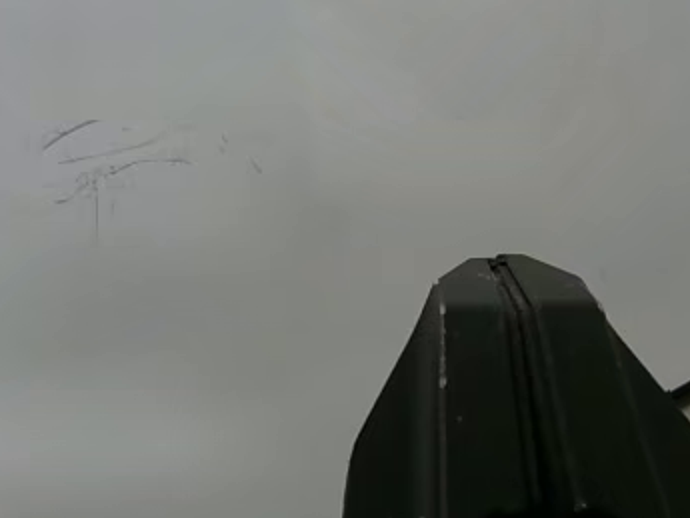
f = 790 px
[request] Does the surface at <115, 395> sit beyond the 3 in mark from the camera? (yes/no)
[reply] yes
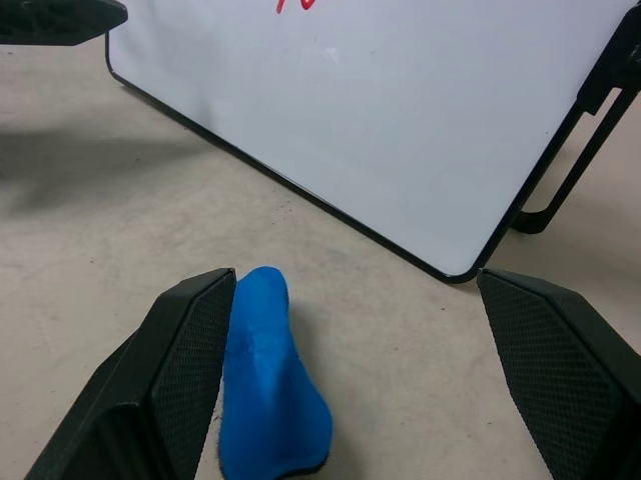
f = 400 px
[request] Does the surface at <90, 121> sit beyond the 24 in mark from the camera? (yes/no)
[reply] no
